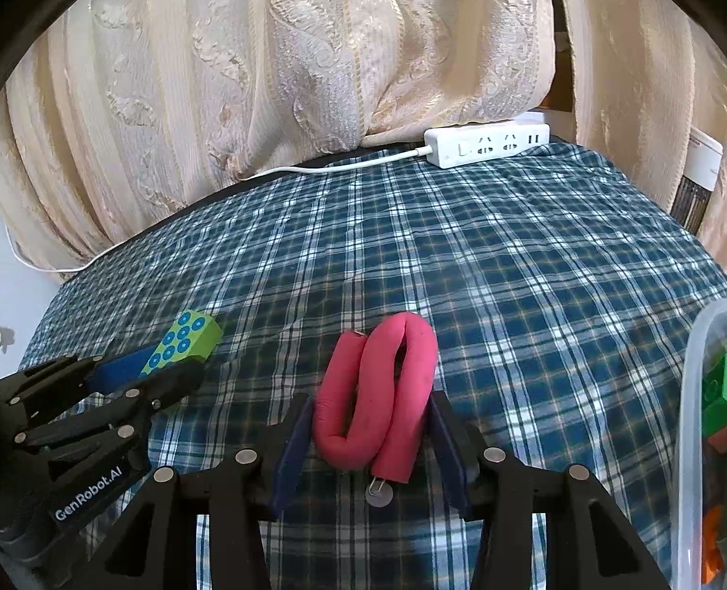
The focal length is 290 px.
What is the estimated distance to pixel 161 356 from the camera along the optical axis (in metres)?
0.136

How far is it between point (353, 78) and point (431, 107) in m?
0.105

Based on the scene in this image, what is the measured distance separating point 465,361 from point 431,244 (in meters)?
0.099

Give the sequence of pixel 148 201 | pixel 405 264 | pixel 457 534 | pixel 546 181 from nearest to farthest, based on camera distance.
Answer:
pixel 457 534
pixel 405 264
pixel 546 181
pixel 148 201

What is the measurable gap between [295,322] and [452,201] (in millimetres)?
173

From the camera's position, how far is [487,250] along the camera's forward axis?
18.9 cm

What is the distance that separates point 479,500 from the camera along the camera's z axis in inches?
2.21

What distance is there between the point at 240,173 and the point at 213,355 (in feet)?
1.146

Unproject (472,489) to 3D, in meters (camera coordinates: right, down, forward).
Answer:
(0.028, 0.049, 0.060)

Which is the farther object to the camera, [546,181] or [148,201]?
[148,201]

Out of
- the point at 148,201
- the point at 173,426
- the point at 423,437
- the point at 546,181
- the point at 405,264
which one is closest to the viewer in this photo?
the point at 423,437

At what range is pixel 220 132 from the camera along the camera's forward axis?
35.5 cm

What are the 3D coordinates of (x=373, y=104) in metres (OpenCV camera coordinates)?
(0.010, -0.245, 0.319)

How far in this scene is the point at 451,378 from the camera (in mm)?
131

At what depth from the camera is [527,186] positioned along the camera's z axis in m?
0.250

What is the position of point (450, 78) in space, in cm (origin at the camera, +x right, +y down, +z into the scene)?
(10.8, -28.5, 29.4)

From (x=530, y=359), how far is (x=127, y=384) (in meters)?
0.192

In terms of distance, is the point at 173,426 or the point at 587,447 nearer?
the point at 587,447

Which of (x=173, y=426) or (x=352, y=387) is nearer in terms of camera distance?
(x=352, y=387)

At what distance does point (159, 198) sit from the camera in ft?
1.388

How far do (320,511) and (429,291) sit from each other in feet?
0.435

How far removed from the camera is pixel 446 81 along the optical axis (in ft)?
0.997

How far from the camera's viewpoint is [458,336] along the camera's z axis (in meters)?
0.146
